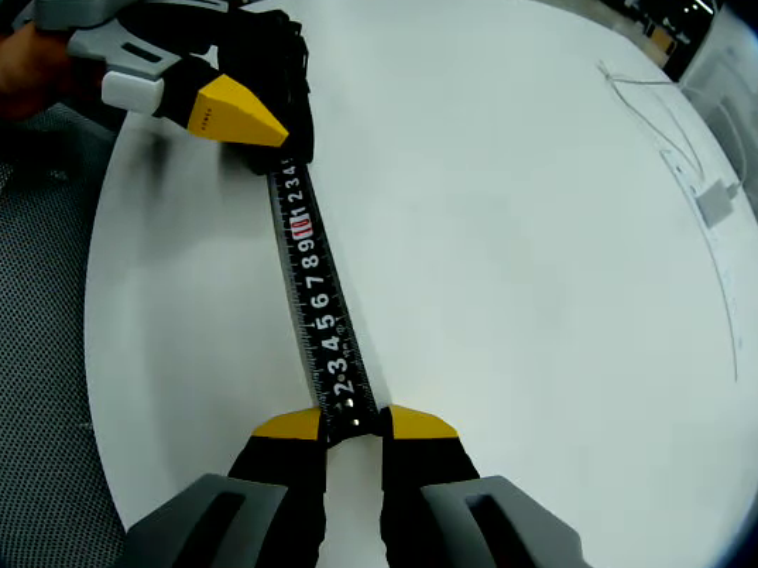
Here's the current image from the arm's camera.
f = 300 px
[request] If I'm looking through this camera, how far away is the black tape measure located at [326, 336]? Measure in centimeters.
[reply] 11.8
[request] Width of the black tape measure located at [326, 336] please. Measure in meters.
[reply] 0.023
